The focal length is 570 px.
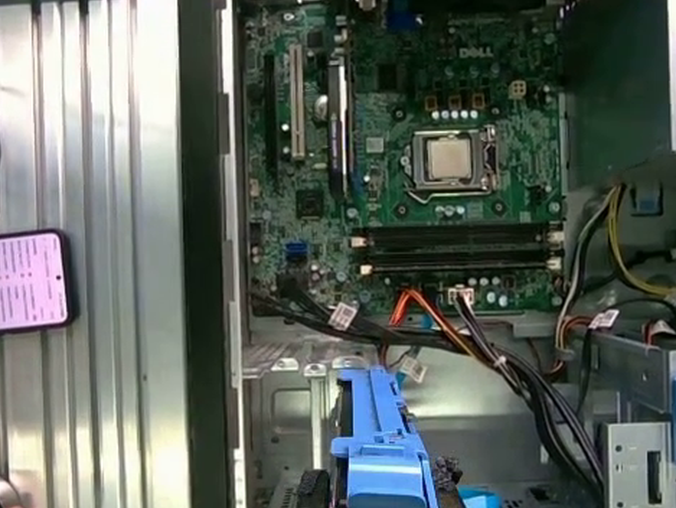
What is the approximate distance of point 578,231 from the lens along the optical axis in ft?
1.473

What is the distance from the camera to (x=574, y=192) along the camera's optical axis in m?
0.453

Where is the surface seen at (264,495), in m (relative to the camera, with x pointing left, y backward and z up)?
(0.059, -0.449, -0.193)

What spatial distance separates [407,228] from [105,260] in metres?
0.246

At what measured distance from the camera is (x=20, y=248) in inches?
17.96

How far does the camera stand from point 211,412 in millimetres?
287

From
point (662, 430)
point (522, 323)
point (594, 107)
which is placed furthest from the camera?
point (522, 323)

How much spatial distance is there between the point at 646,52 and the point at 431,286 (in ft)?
0.671

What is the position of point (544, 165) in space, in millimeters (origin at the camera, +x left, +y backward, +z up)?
(-160, -442, 69)

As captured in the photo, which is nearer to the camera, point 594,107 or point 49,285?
point 594,107

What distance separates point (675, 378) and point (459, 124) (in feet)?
0.784

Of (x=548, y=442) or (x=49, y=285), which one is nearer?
(x=548, y=442)

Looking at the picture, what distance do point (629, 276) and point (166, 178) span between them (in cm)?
36.2

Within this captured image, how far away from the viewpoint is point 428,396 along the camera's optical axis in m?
0.456

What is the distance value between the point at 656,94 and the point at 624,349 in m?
0.146

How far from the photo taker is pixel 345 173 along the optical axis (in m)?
0.378

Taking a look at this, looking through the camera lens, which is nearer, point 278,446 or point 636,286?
point 636,286

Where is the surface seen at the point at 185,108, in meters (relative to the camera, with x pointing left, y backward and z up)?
(0.078, -0.293, 0.074)

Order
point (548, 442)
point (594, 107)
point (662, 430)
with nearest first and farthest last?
1. point (662, 430)
2. point (548, 442)
3. point (594, 107)

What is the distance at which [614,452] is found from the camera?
0.292m

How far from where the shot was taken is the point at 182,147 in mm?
293

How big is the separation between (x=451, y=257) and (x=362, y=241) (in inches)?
2.77

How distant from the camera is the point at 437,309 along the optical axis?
1.298ft
